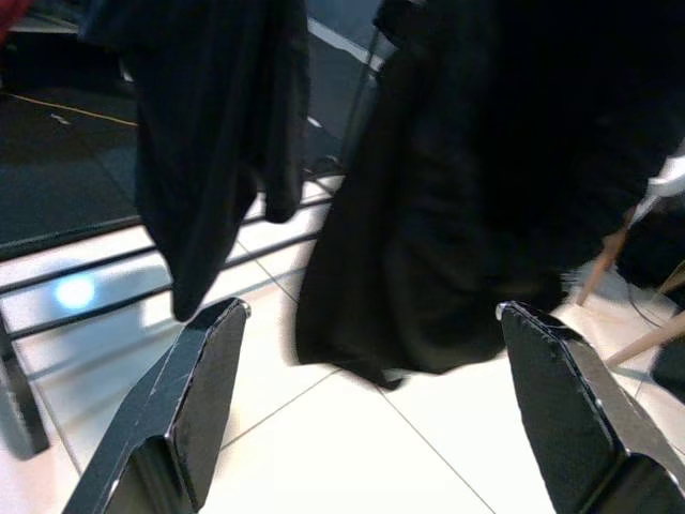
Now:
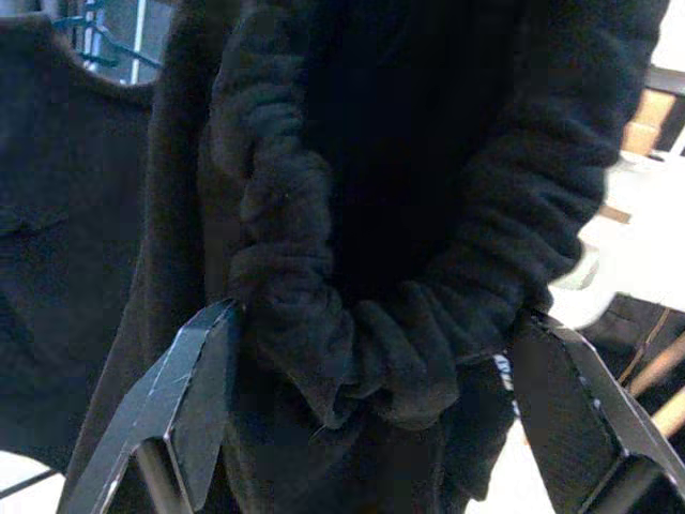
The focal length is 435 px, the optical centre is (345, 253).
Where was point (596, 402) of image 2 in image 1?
on the gripper
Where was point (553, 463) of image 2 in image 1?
on the gripper
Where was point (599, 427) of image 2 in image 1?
on the gripper
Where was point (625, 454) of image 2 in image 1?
on the gripper
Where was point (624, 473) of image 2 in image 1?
on the gripper
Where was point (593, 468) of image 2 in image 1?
on the gripper
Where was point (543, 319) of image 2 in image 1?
on the gripper
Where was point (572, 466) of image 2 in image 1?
on the gripper
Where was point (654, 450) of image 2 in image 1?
on the gripper
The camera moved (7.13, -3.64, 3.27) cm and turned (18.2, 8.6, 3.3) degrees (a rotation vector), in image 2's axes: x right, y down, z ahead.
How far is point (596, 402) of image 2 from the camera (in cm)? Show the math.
Same point in image 1: it moves with the camera, so can't triangulate
Depth by eye ≈ 7.3 cm
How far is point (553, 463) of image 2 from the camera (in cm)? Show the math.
Same point in image 1: it moves with the camera, so can't triangulate
Depth by eye ≈ 8.1 cm
